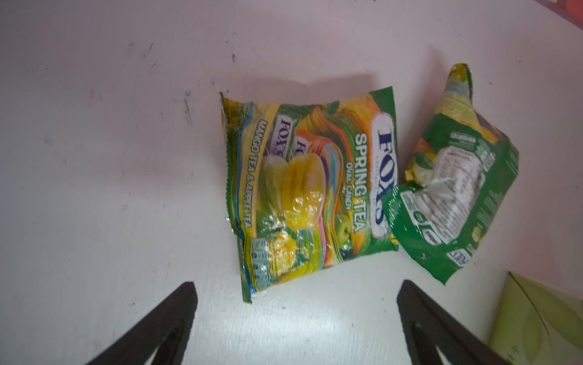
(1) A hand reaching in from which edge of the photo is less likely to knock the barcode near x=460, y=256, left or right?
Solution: left
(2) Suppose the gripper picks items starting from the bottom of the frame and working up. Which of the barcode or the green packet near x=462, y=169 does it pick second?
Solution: the green packet
